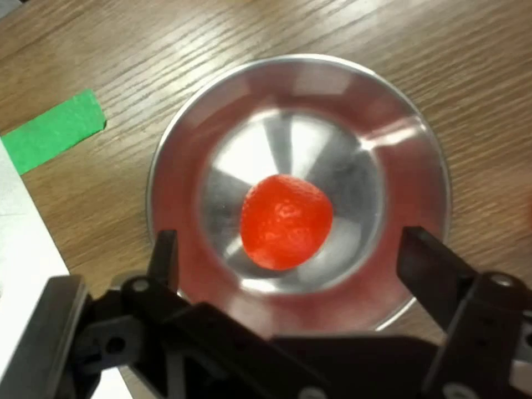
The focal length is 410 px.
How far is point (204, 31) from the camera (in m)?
0.213
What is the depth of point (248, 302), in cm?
21.7
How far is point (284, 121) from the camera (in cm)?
20.9
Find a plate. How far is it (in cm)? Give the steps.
Pixel: (350, 161)
Endpoints: (146, 200), (449, 189)
Size in the image = sqrt((449 - 146)^2 + (200 - 189)^2) = 303 px
Physical size: about 14.7 cm
Distance from the camera = focal length * physical size / size in the image = 410 * 14.7 / 303 = 19.9 cm
